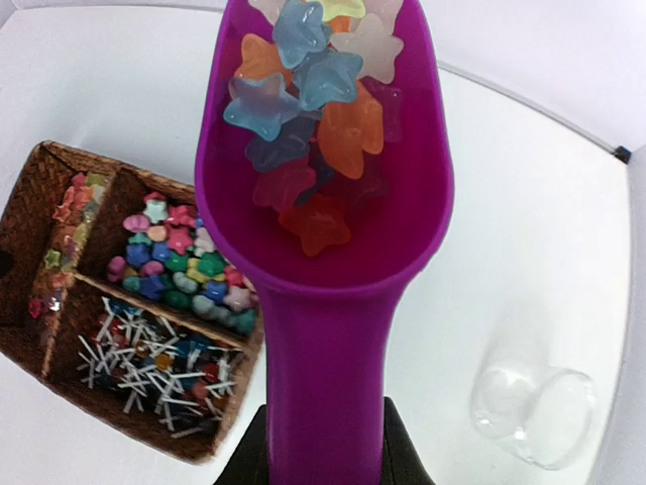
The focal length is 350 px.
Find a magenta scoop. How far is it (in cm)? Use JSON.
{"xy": [333, 253], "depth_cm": 8.7}
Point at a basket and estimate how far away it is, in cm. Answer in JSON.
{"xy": [30, 216], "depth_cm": 26.8}
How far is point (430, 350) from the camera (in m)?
0.309
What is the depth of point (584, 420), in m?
0.298
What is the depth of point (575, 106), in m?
0.366
